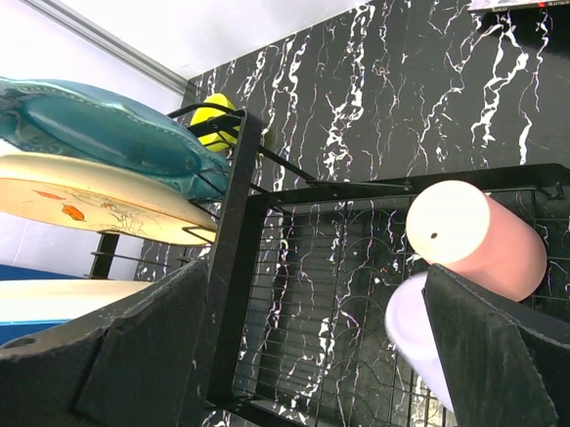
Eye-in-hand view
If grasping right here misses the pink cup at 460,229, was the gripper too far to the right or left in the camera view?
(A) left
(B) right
A

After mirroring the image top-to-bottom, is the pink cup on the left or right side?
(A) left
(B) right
B

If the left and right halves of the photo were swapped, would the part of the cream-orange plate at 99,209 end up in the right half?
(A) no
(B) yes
B

